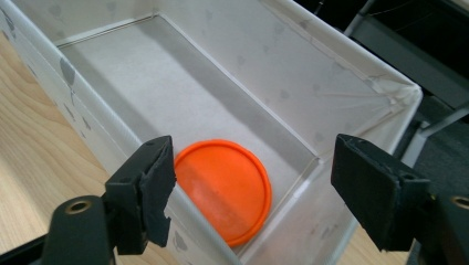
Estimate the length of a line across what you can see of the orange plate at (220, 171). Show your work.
Physical size ~ 15.1 cm
Opposite edges: (195, 143), (261, 225)
Size in the image = sqrt((261 - 195)**2 + (225 - 143)**2) = 105 px
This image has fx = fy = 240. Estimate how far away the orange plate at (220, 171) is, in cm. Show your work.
Depth = focal length * physical size / size in the image = 240 * 15.1 / 105 = 34.5 cm
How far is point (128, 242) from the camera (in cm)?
6.9
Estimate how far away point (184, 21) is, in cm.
48.2
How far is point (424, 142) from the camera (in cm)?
156.2
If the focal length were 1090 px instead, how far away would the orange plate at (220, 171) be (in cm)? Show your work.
Depth = focal length * physical size / size in the image = 1090 * 15.1 / 105 = 156.8 cm
